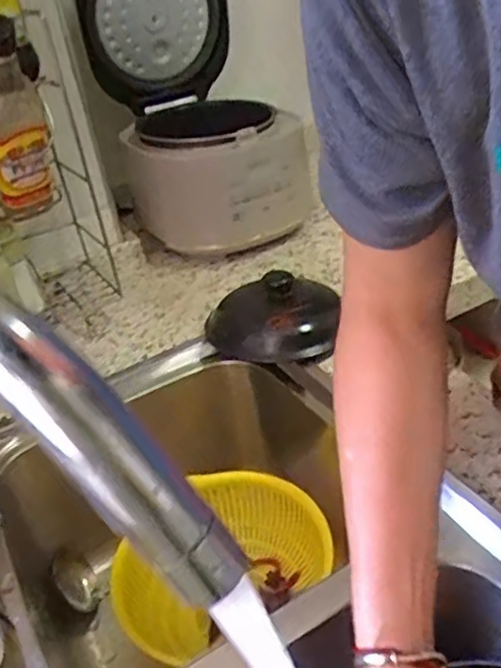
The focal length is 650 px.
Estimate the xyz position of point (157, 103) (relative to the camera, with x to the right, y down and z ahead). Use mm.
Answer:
(-144, -358, 1000)

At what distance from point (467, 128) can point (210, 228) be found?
2.086 feet

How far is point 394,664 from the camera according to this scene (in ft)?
1.190

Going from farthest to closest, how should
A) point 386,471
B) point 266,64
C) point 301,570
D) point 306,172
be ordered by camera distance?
point 266,64
point 306,172
point 301,570
point 386,471

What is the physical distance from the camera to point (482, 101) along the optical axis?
0.894ft

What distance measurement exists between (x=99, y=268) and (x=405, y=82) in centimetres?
67.6

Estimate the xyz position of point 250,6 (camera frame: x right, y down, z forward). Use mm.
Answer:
(1, -522, 1016)

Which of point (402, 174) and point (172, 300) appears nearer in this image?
point (402, 174)

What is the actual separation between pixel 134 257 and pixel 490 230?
2.224 ft

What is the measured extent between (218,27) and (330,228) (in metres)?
0.371

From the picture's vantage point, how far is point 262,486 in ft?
2.297

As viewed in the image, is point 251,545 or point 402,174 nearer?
point 402,174

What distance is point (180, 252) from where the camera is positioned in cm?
92.0

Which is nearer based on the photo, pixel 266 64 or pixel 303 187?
pixel 303 187

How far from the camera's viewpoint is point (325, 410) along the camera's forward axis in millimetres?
715

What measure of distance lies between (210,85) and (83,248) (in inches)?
13.94

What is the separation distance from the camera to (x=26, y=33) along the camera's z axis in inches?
26.02

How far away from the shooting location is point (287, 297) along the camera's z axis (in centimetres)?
70.5

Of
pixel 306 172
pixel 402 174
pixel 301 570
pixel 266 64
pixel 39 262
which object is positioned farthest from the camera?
pixel 266 64

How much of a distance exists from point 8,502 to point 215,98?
0.700 m

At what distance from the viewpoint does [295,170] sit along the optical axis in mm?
909

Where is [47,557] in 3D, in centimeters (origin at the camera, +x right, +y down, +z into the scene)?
(-20.8, 22.9, 68.2)

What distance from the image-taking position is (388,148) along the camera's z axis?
0.311 metres
